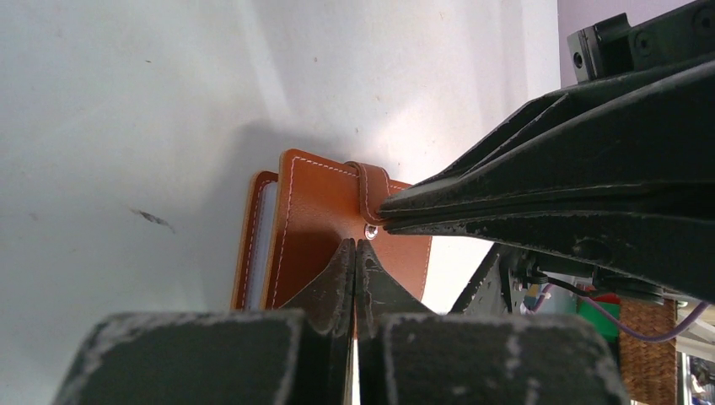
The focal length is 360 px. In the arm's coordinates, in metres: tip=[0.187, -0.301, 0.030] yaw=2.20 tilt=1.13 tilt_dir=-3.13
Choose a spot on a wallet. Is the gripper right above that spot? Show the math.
Wallet: pixel (314, 202)
Where the gripper would land: (355, 247)
Error right in the image ≈ -0.019 m
Error up in the image ≈ 0.019 m
Image right, in the arm's axes = (cos(yaw), sin(yaw)) = (cos(2.20), sin(2.20)) = (-0.589, 0.808)
Image up, in the arm's axes = (-sin(yaw), cos(yaw)) = (-0.808, -0.589)
Move = error right · image right + error up · image up = -0.019 · (-0.589, 0.808) + 0.019 · (-0.808, -0.589) = (-0.004, -0.027) m
New position = tip + move = (0.187, -0.301) + (-0.004, -0.027) = (0.183, -0.328) m
Distance to move = √((-0.004)² + (-0.027)²) = 0.027 m
Lined up (within 0.02 m)? 0.027 ≥ 0.02, so no
